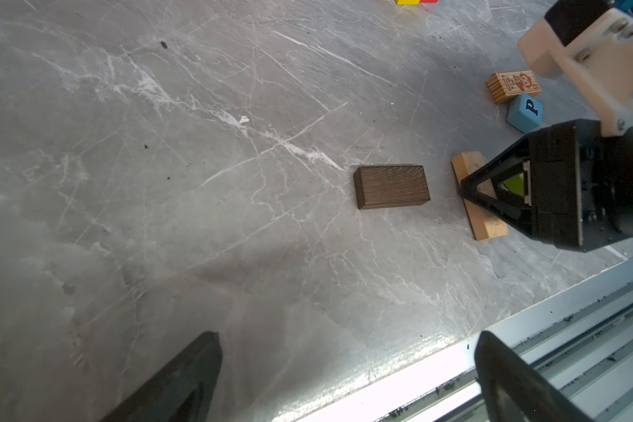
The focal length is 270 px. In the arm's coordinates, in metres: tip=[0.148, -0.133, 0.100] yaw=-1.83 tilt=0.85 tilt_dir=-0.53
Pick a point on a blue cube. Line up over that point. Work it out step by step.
Blue cube: pixel (524, 112)
Where the gripper would land: (305, 324)
Error right in the image ≈ 0.221 m
Error up in the image ≈ 0.187 m
Image right, in the arm's axes = (cos(yaw), sin(yaw)) = (cos(-1.83), sin(-1.83)) = (-0.256, -0.967)
Image up, in the arm's axes = (-sin(yaw), cos(yaw)) = (0.967, -0.256)
Move = error right × image right + error up × image up = 0.221 × (-0.256, -0.967) + 0.187 × (0.967, -0.256) = (0.124, -0.262) m
Target = tip + move = (0.148, -0.133) + (0.124, -0.262) = (0.272, -0.395) m
Length of the move = √(0.124² + (-0.262)²) = 0.290 m
Lined up before the move (within 0.02 m)? 0.290 ≥ 0.02, so no
